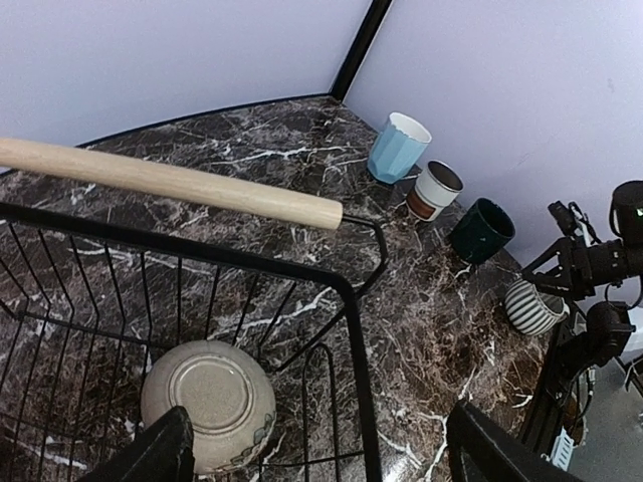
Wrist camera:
**Suppose a detector swapped the horizontal pixel positions of the glossy mug near <534, 311> and the light blue cup near <403, 141>, with x growing rightward. Would the x-value it gives the light blue cup near <403, 141> be too large or too small?
[A] too small
[B] too large**
[B] too large

**For someone standing behind the camera and facing the same way, is the glossy mug near <534, 311> to their right or left of the light blue cup near <403, 141>?
[A] left
[B] right**
[B] right

**Calling sorted(objects, key=lambda o: o.y) on pixel coordinates with y pointing down, which is first, the small white cup near <438, 186> or the glossy mug near <534, 311>?
[A] the small white cup
[B] the glossy mug**
[A] the small white cup

